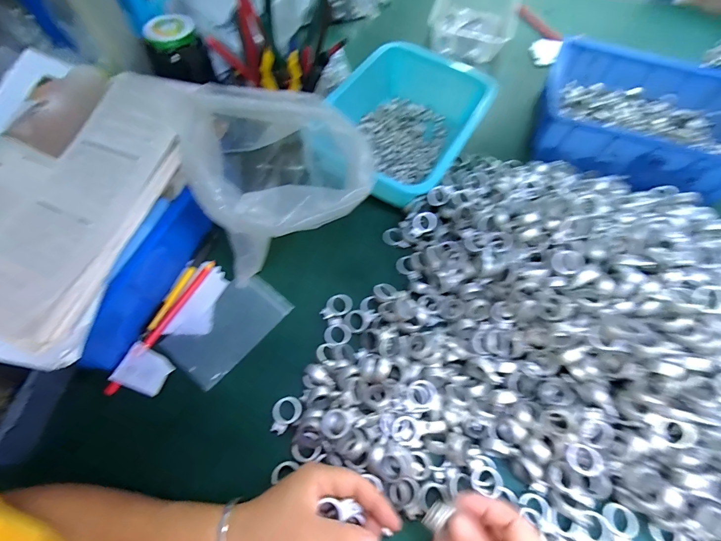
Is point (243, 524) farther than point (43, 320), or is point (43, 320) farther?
point (43, 320)

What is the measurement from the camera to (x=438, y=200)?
44.7cm

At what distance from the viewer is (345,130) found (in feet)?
1.042

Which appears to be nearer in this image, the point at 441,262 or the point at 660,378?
the point at 660,378

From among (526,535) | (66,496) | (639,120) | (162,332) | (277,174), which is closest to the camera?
(526,535)

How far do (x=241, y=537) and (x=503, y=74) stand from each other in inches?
30.77

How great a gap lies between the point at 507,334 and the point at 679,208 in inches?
9.44

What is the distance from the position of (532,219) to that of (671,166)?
266mm

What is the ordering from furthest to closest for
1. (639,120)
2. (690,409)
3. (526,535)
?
(639,120) > (690,409) > (526,535)

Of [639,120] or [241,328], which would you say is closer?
[241,328]

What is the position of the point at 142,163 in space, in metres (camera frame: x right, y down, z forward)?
(-0.213, -0.105, 0.328)

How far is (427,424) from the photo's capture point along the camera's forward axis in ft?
1.073

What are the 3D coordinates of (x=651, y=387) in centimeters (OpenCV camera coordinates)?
(26.4, 10.6, 30.5)

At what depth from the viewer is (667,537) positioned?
30.3cm

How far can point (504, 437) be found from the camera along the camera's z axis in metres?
0.332

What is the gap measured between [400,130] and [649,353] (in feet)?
1.374

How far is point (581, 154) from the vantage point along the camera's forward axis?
1.596ft

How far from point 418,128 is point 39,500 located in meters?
0.593

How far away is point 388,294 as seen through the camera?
401 mm

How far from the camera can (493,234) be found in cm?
39.3

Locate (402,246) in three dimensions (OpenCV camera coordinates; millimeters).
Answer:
(55, -32, 440)

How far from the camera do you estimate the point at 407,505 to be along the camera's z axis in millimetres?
306

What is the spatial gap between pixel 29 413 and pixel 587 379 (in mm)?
528
